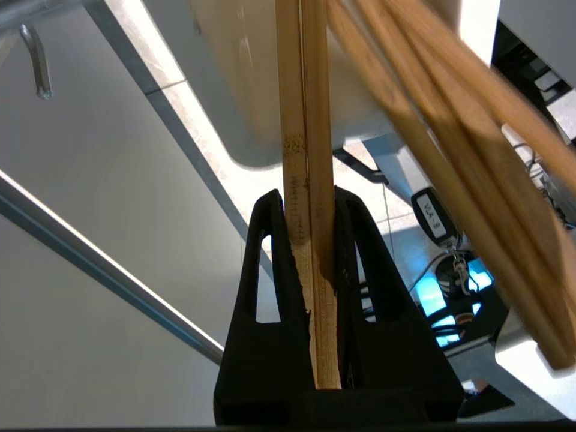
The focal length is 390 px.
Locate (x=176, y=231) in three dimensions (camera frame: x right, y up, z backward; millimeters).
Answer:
(-191, -26, -660)

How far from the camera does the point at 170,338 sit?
524 mm

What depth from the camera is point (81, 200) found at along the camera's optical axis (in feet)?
1.41

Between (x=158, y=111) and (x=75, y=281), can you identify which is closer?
(x=75, y=281)

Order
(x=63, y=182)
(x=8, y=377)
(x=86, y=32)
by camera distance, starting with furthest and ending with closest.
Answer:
(x=86, y=32) → (x=63, y=182) → (x=8, y=377)

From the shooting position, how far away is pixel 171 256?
607 mm

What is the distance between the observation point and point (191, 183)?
0.81 metres

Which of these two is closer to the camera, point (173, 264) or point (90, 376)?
point (90, 376)

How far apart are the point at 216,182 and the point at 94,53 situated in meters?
0.46

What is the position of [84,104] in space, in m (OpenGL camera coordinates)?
(-0.264, 0.144, -0.499)

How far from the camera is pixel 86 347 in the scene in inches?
14.66

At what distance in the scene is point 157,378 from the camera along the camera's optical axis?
1.542 feet

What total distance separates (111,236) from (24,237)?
13.0 cm

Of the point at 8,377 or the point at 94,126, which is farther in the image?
the point at 94,126

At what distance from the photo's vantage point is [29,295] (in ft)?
1.07

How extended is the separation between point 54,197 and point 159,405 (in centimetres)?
26.8

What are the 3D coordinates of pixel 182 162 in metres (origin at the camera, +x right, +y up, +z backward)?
(-0.217, 0.109, -0.800)

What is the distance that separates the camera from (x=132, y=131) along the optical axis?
618 mm

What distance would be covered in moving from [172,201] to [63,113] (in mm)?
261

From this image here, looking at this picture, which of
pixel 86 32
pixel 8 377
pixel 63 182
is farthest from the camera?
pixel 86 32

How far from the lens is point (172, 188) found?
2.310ft

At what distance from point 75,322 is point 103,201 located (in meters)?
0.16

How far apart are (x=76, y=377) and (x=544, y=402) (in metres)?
0.41
